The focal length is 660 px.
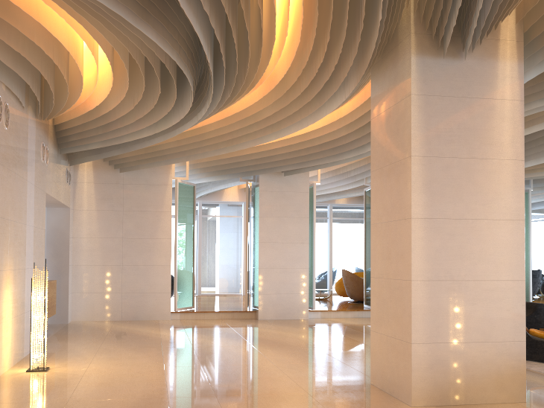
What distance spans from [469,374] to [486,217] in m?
1.61

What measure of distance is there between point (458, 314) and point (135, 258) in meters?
10.5

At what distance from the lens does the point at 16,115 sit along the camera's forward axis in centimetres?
902

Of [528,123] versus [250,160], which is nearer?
[528,123]

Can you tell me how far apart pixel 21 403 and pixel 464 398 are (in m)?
4.43

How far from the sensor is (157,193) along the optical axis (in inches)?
627

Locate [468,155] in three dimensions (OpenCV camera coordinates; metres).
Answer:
(2.01, -0.49, 6.75)

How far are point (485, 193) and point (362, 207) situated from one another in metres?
17.9

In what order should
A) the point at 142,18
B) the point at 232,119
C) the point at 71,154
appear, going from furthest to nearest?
1. the point at 71,154
2. the point at 232,119
3. the point at 142,18

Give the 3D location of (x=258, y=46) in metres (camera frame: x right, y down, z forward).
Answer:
(-0.17, -1.95, 8.32)

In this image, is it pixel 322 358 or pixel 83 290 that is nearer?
pixel 322 358

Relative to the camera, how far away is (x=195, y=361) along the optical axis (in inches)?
367

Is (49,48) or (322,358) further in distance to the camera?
(322,358)

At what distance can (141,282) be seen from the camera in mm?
15697

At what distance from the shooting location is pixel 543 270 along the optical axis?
24.5m

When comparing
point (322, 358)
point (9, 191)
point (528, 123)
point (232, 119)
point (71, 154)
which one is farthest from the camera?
point (71, 154)

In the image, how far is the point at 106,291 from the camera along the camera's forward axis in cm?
1554

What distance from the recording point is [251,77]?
8.97m

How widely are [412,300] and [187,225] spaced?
1064 cm

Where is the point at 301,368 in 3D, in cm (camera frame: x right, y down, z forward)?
(39, 221, 877)

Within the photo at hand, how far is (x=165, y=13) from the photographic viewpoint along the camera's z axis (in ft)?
20.8

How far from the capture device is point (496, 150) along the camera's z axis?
6.82m

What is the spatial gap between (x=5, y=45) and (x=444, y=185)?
514 cm
